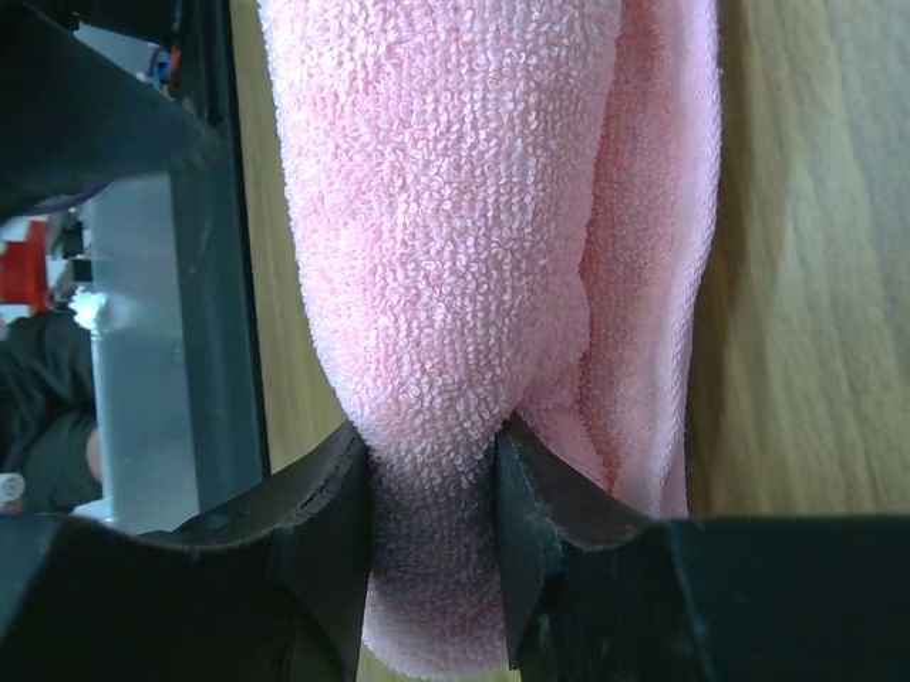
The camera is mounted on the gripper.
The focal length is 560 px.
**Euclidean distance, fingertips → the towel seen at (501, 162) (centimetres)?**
About 7.5 cm

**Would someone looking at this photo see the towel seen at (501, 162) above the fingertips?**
Yes

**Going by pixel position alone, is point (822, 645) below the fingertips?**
Yes

